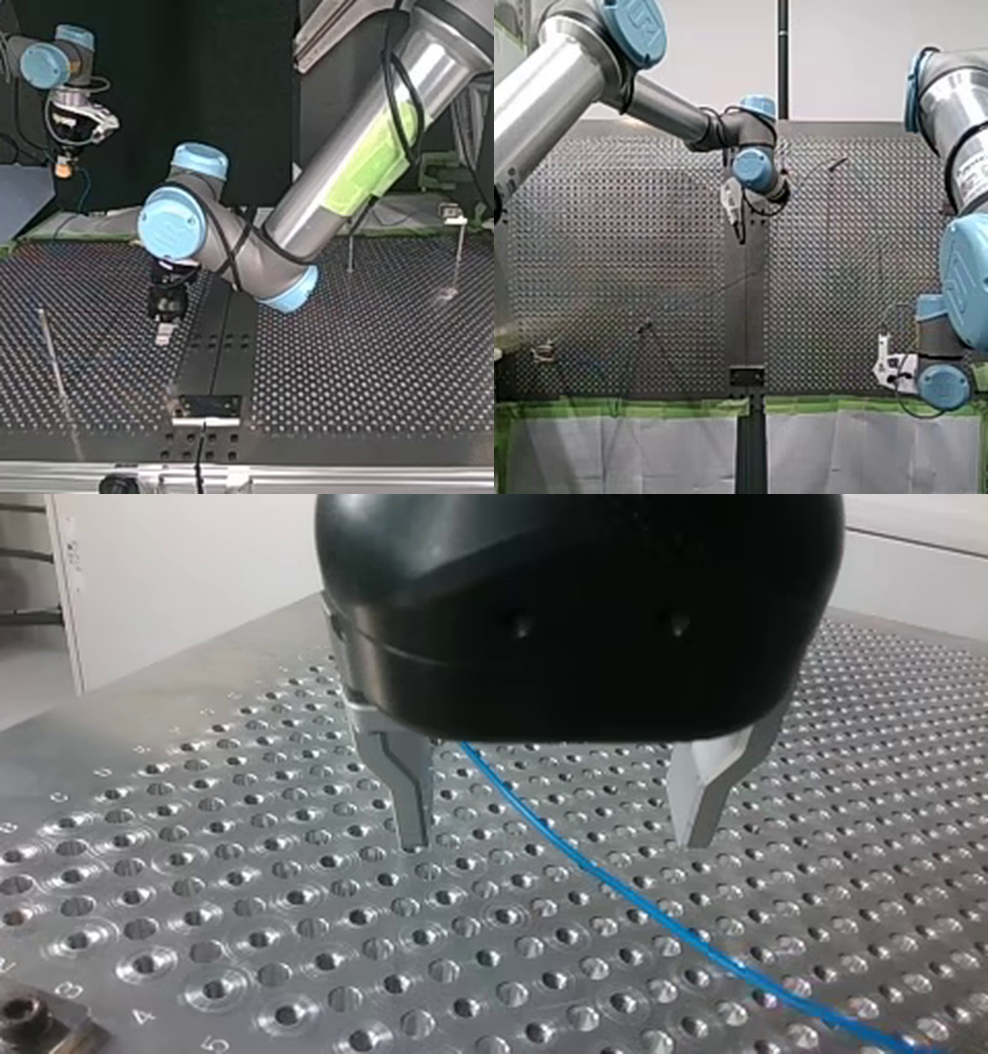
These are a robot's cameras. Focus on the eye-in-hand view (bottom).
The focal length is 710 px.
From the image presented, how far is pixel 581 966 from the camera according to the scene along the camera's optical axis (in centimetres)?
20.9

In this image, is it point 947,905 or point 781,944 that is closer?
point 781,944

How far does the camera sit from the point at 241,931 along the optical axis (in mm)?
199

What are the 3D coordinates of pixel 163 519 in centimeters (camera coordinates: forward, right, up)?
(135.7, -64.5, 53.0)

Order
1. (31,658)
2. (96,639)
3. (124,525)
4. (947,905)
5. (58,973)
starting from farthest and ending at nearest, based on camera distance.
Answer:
(31,658)
(96,639)
(124,525)
(947,905)
(58,973)

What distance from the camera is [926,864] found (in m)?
0.296

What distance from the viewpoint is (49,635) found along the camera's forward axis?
72.40 inches

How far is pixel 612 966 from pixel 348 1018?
78 mm

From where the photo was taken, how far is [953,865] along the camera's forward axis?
0.296 metres

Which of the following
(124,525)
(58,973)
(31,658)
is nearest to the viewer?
(58,973)

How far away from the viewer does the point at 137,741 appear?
0.274m

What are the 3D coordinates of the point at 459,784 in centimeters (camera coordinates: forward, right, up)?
(28.8, -1.7, 0.5)

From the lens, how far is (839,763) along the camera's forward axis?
1.212 ft

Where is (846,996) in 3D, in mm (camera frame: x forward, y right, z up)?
(217, 105, -61)

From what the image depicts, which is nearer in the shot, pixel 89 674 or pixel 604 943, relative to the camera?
pixel 604 943

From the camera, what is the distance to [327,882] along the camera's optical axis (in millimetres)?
223

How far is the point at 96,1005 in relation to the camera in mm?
170

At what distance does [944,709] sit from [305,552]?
113.1 centimetres

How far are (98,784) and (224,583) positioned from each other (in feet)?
4.188

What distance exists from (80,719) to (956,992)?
0.331 metres

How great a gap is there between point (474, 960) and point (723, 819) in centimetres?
14.3

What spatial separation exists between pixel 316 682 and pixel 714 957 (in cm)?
22.9

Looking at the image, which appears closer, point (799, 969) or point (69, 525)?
point (799, 969)
